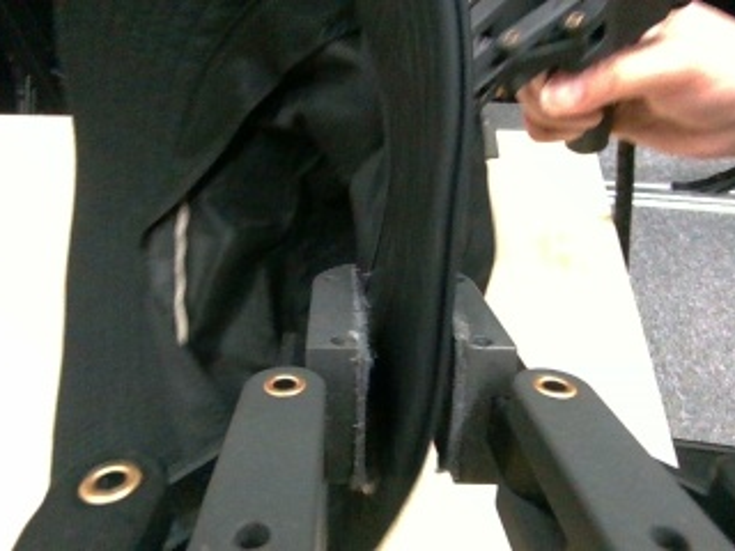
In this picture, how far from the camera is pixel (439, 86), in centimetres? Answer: 7.5
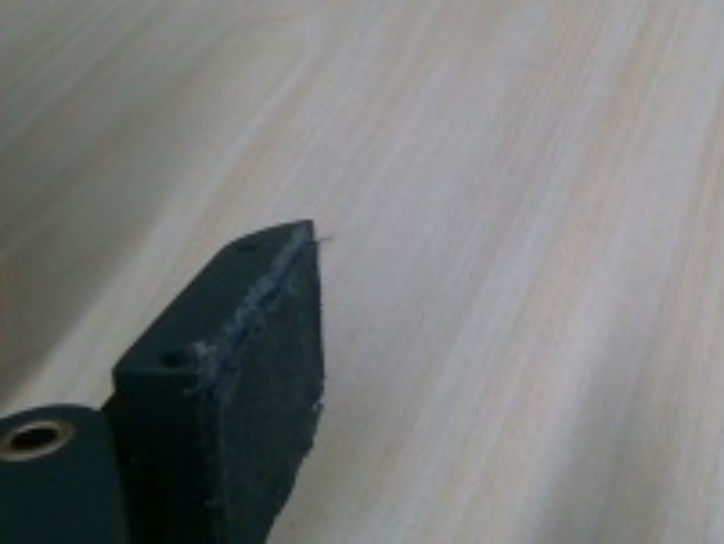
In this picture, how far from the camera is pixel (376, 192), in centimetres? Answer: 20.9
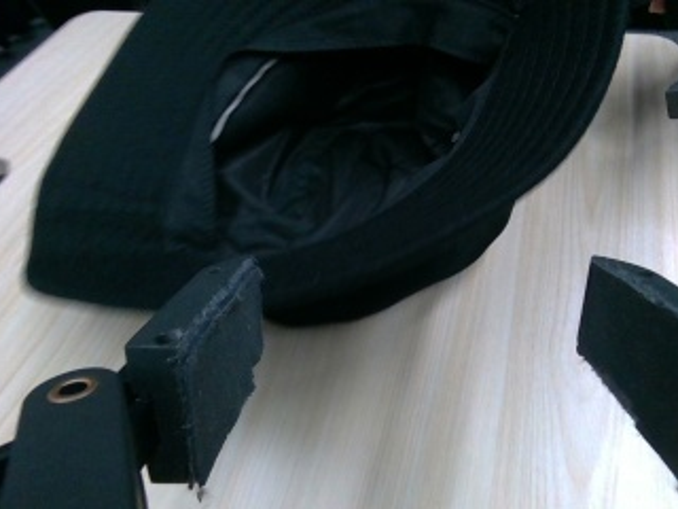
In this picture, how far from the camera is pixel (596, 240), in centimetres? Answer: 25.6
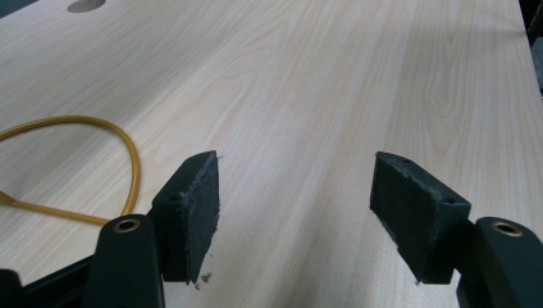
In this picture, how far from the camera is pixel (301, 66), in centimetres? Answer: 26.1
